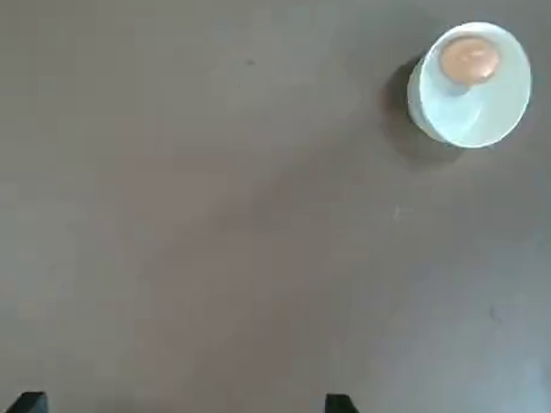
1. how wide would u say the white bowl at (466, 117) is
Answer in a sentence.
The span of the white bowl at (466, 117) from edge to edge is 0.114 meters.
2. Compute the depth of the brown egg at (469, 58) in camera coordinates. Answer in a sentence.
The distance from the camera to the brown egg at (469, 58) is 0.467 meters.
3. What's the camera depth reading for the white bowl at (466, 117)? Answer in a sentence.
The estimated depth of the white bowl at (466, 117) from the camera is 0.502 meters.
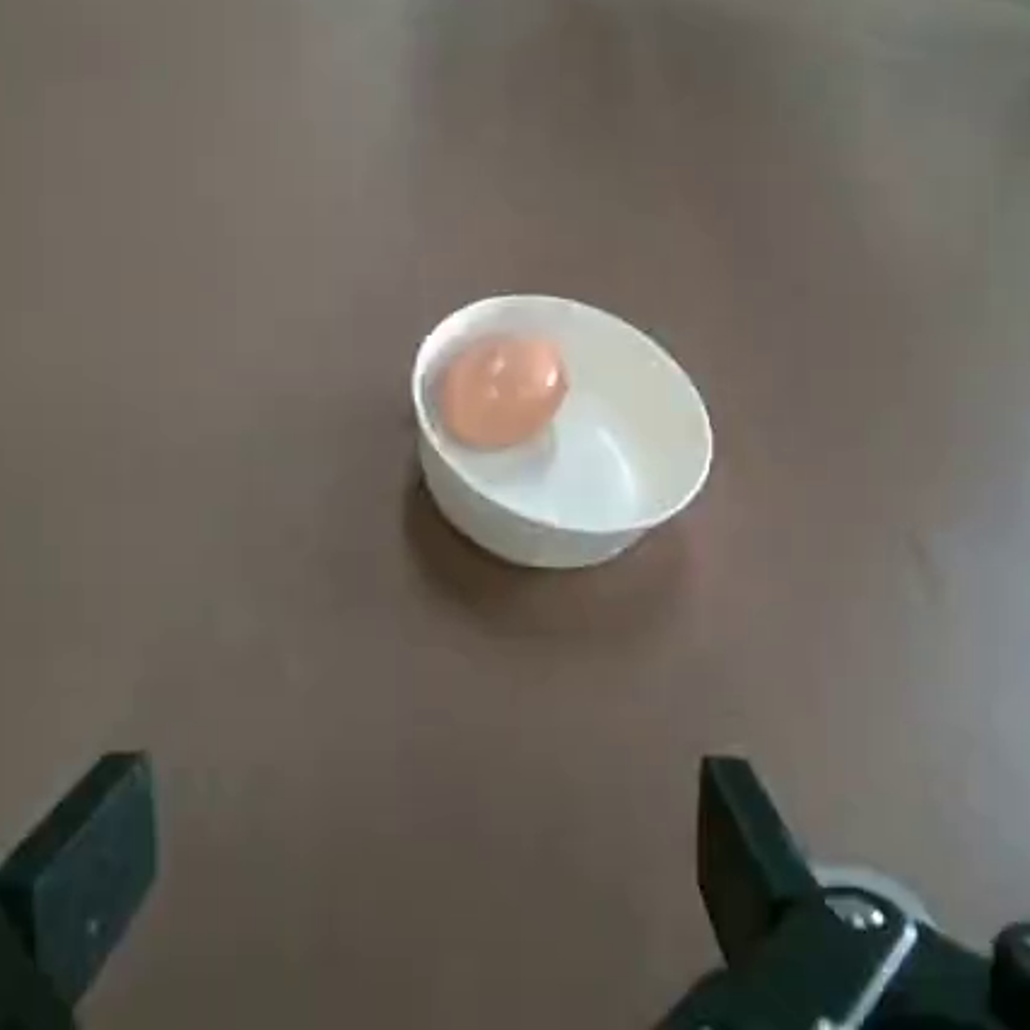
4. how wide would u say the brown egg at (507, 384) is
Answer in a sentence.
The span of the brown egg at (507, 384) from edge to edge is 0.050 meters.
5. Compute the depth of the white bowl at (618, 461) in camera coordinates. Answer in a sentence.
The distance from the camera to the white bowl at (618, 461) is 0.399 meters.
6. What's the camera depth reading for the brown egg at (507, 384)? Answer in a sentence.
The estimated depth of the brown egg at (507, 384) from the camera is 0.374 meters.
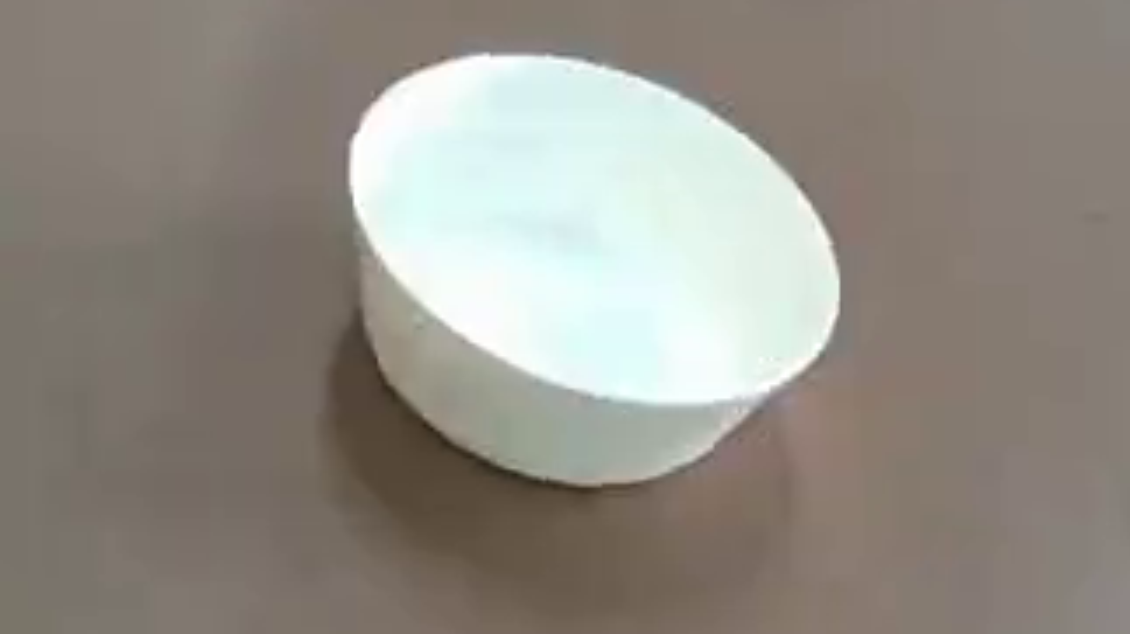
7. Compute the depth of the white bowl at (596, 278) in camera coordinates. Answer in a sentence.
The distance from the camera to the white bowl at (596, 278) is 0.358 meters.
